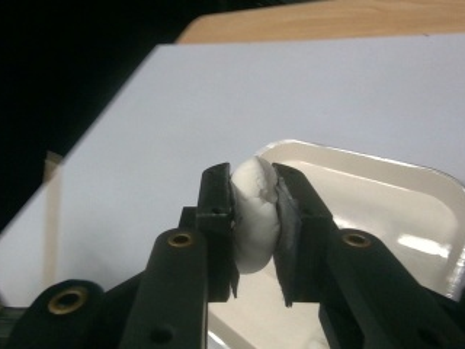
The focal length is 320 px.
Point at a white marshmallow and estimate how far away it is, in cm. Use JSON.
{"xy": [253, 214], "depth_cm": 9.0}
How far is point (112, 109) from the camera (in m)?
0.49
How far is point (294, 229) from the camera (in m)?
0.08
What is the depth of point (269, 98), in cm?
32.2
